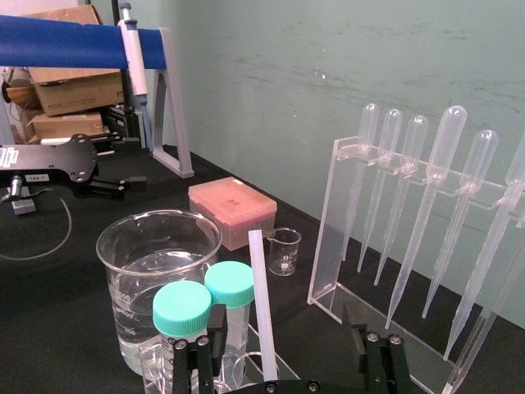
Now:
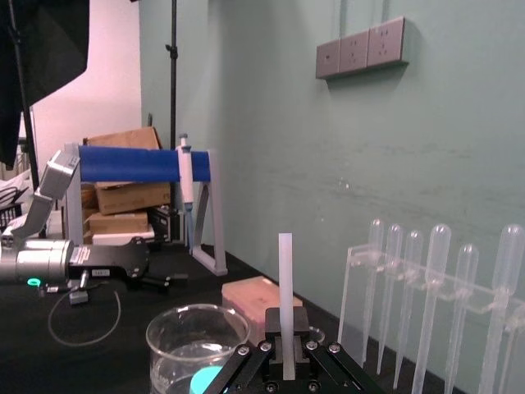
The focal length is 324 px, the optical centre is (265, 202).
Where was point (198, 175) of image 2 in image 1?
[150, 60]
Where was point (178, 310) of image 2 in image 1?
[135, 217]
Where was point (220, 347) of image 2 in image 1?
[189, 254]
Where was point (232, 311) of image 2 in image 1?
[199, 216]
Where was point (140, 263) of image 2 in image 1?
[86, 165]
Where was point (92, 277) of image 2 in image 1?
[26, 183]
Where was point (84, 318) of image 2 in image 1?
[34, 229]
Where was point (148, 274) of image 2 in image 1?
[98, 178]
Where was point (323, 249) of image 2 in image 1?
[295, 148]
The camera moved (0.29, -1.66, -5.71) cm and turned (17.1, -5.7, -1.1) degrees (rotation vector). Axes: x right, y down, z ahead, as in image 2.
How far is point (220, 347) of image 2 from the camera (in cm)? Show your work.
Match in image 1: (189, 254)
Lens distortion: small
Without the rotation = (189, 254) rotated by (-17.1, 5.7, 1.1) degrees = (215, 358)
Parallax in y = 358 - 347 = 11 px
Pixels from centre = 358 - 202 = 156 px
Depth = (focal length * move down - pixels from centre * move ahead) / parallax = (324 * (-1.66) - 156 * (-5.71)) / 11 = (-537.84 - (-890.76)) / 11 = 352.92 / 11 = 32.1 cm
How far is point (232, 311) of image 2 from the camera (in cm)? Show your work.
Match in image 1: (199, 216)
Lens distortion: small
Without the rotation = (199, 216) rotated by (-17.1, 5.7, 1.1) degrees = (228, 315)
Parallax in x = 228 - 232 = -4 px, too small to triangulate
Depth ≈ 33.1 cm
